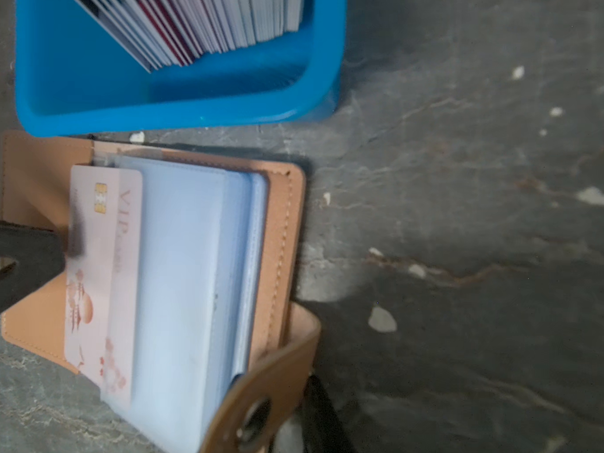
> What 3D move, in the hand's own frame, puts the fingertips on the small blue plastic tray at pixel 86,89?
Left by 2.5 inches, up by 3.2 inches, forward by 1.6 inches.
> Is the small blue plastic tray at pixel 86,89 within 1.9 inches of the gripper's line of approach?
No.
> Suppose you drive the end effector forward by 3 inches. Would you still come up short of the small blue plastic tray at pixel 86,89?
No.
